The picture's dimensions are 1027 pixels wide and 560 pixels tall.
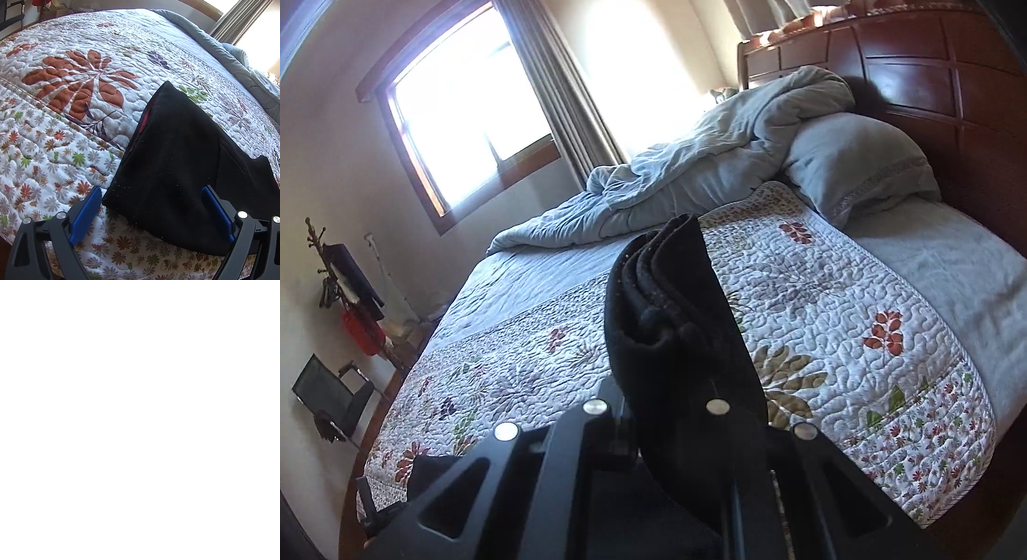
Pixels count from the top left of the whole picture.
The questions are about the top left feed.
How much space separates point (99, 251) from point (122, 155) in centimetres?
10.0

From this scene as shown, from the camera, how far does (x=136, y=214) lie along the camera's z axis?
0.08m

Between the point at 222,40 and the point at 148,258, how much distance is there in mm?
2030

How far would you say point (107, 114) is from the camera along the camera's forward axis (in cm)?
16.0

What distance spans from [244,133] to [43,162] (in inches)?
16.54

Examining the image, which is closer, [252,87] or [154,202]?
[154,202]

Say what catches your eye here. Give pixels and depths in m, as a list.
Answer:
- flowered quilt (62,121): 0.138 m

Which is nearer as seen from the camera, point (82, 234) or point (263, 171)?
point (82, 234)

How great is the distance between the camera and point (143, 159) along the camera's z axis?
9.8cm

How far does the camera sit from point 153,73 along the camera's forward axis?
0.25m

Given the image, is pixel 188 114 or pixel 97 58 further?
pixel 97 58

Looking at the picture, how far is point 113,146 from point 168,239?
107 mm

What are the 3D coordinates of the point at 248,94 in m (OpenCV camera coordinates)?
(0.650, -0.294, 0.613)

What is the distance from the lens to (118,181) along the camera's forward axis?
3.41 inches

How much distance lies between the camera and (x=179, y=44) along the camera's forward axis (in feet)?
1.88

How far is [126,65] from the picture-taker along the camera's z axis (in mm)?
223

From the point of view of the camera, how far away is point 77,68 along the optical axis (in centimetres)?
17.9

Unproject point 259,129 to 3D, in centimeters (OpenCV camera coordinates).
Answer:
(47.7, -5.4, 39.5)
